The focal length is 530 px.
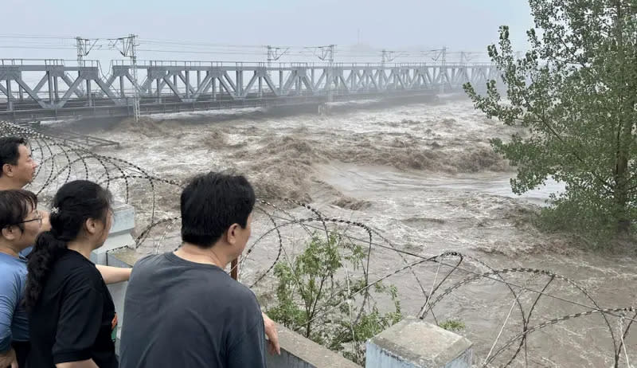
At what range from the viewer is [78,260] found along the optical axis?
108 inches

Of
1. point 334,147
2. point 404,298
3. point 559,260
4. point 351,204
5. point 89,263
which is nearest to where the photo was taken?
point 89,263

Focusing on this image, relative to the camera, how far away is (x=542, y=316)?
10.7m

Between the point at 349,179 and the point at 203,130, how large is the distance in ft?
50.9

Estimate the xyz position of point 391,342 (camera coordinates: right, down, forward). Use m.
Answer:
(0.37, 0.80, 2.70)

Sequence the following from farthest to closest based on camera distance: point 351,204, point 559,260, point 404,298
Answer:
point 351,204
point 559,260
point 404,298

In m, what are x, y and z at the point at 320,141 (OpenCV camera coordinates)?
(0.12, -2.54, 31.89)

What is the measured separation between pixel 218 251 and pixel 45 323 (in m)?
1.12

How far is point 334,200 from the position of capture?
63.2 feet

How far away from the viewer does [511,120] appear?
14.1m

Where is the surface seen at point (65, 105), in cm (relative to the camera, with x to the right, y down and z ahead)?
(-1562, -485, 3300)

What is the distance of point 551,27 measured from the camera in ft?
46.4

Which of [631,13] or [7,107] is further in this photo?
[7,107]

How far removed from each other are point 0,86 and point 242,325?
109 feet

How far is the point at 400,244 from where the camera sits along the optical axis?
14.8m

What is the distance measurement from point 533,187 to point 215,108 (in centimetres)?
2980

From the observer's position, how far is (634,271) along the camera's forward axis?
1297 cm

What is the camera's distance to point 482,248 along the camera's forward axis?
14.6 metres

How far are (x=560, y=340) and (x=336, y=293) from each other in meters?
6.49

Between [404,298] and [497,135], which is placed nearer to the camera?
[404,298]

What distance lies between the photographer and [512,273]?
12539 mm

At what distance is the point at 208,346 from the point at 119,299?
8.15 ft

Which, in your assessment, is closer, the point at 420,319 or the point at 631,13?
the point at 420,319
